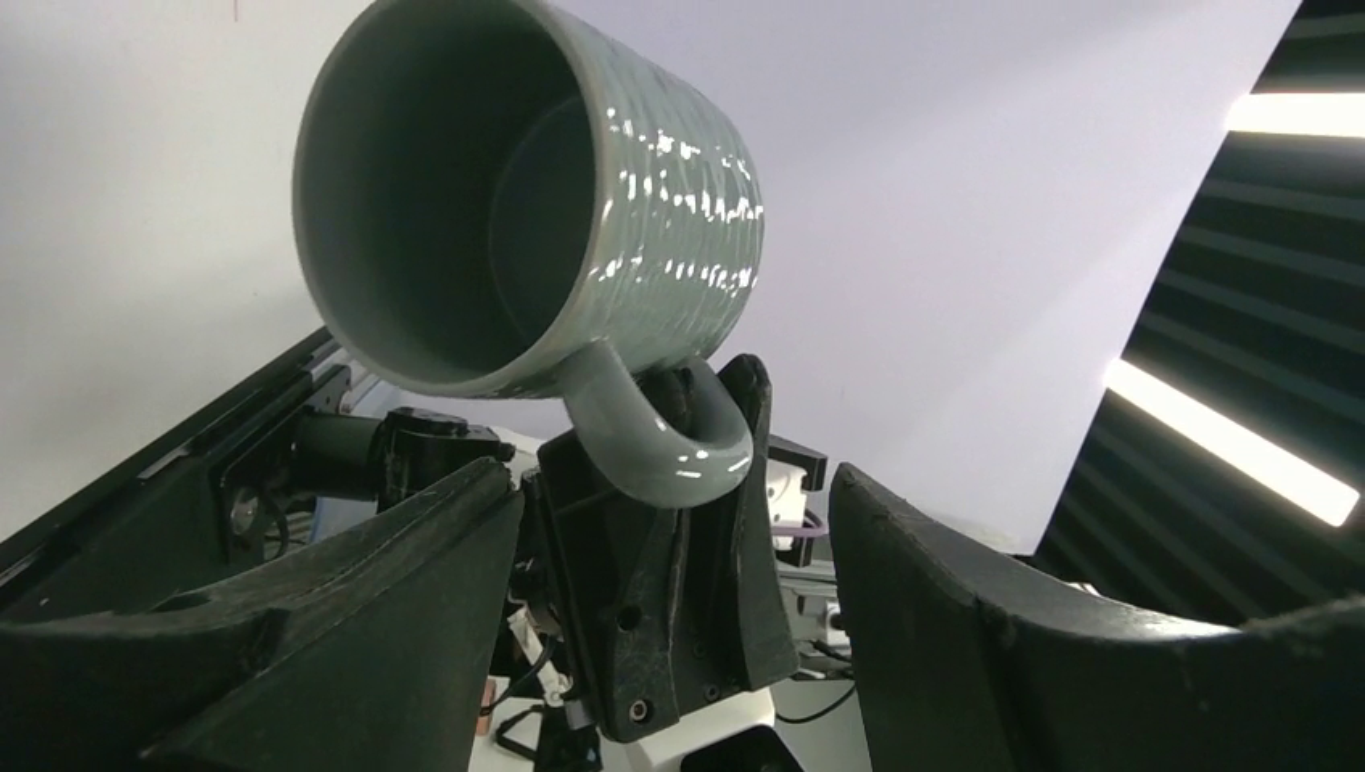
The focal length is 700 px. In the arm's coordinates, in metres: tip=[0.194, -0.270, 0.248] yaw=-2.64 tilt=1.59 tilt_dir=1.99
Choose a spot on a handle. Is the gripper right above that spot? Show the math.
Handle: at (670, 470)
Going straight down, the gripper lands at: (669, 471)
Offset right in the image ≈ 0.012 m
Offset up in the image ≈ 0.006 m
Image right, in the arm's axes = (cos(yaw), sin(yaw)) = (cos(-2.64), sin(-2.64)) = (-0.877, -0.481)
Image up, in the arm's axes = (-sin(yaw), cos(yaw)) = (0.481, -0.877)
Move = offset right · image right + offset up · image up = 0.012 · (-0.877, -0.481) + 0.006 · (0.481, -0.877) = (-0.008, -0.011) m
New position = tip + move = (0.194, -0.270) + (-0.008, -0.011) = (0.186, -0.281) m
Distance to move = √((-0.008)² + (-0.011)²) = 0.014 m
Lined up (within 0.02 m)? 0.014 < 0.02, so yes
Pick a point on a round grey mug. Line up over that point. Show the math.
Round grey mug: at (528, 209)
Going straight down, the gripper lands at: (669, 471)
Offset right in the image ≈ -0.015 m
Offset up in the image ≈ -0.092 m (measured parallel to the ground, though from here the point appears above the landing spot)
Image right, in the arm's axes = (cos(yaw), sin(yaw)) = (cos(-2.64), sin(-2.64)) = (-0.877, -0.481)
Image up, in the arm's axes = (-sin(yaw), cos(yaw)) = (0.481, -0.877)
Move = offset right · image right + offset up · image up = -0.015 · (-0.877, -0.481) + (-0.092) · (0.481, -0.877) = (-0.031, 0.088) m
New position = tip + move = (0.194, -0.270) + (-0.031, 0.088) = (0.163, -0.182) m
Distance to move = √((-0.031)² + 0.088²) = 0.093 m
Lined up before moving (within 0.02 m)? 0.093 ≥ 0.02, so no
